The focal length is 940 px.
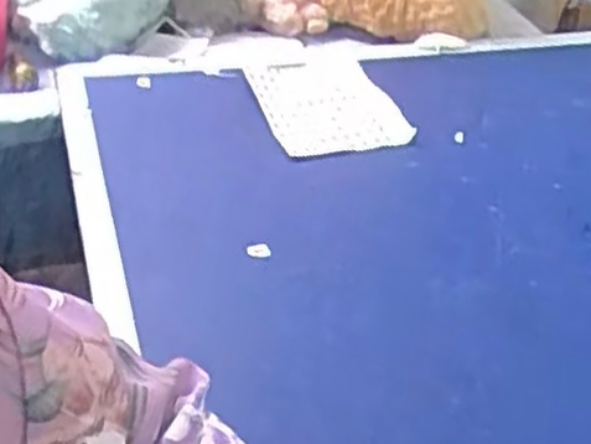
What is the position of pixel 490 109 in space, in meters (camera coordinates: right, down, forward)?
(0.150, -0.087, 0.721)

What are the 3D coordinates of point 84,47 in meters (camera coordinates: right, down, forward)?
(-0.169, -0.140, 0.752)

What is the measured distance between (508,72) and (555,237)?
0.22m

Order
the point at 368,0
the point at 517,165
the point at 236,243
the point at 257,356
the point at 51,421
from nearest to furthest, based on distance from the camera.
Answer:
the point at 51,421
the point at 257,356
the point at 236,243
the point at 517,165
the point at 368,0

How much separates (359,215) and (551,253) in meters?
0.12

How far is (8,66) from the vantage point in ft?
2.41

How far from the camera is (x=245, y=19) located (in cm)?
81.1

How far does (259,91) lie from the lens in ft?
2.34

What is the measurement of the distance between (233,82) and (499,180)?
20.8 centimetres

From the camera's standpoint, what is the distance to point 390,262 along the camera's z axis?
1.838 ft

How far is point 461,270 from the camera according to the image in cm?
56.9

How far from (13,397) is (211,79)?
16.64 inches

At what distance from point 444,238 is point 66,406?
326 millimetres

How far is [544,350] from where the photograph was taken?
52.6cm

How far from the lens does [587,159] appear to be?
2.252 ft

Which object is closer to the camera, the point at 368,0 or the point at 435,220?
the point at 435,220

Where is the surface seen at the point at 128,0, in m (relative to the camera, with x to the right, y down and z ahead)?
(-0.133, -0.176, 0.743)

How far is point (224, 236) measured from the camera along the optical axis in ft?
1.91

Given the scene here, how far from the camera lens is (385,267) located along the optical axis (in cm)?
55.6

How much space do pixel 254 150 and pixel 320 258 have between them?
4.81 inches

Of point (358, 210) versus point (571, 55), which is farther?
point (571, 55)

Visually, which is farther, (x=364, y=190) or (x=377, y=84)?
(x=377, y=84)

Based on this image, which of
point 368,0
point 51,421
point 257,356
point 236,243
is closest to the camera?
point 51,421
